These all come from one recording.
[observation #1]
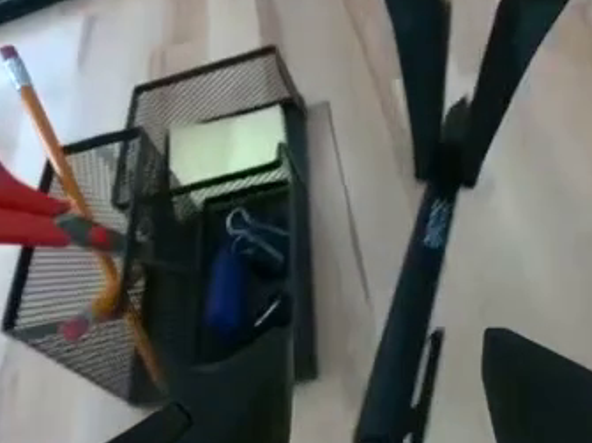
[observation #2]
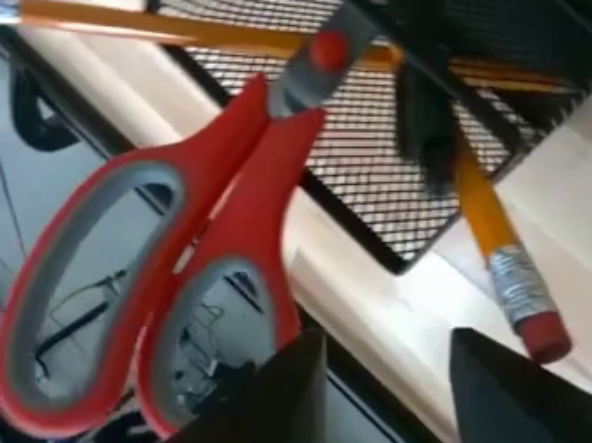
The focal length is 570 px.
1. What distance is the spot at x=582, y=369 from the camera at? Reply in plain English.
248 millimeters from the camera.
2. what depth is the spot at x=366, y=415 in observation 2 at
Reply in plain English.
It's roughly 370 millimeters from the lens.
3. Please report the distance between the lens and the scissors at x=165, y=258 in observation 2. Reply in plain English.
I'd say 136 millimeters.
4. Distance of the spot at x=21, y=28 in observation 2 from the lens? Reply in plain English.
466 millimeters from the camera.
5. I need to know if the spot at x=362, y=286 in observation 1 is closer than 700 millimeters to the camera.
yes
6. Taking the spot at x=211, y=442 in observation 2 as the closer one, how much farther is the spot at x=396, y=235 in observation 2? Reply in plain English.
Around 83 millimeters, I think.
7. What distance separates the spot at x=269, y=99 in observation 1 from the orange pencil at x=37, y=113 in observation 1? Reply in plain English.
163 millimeters or so.
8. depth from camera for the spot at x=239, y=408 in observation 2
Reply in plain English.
Looks like 71 millimeters.
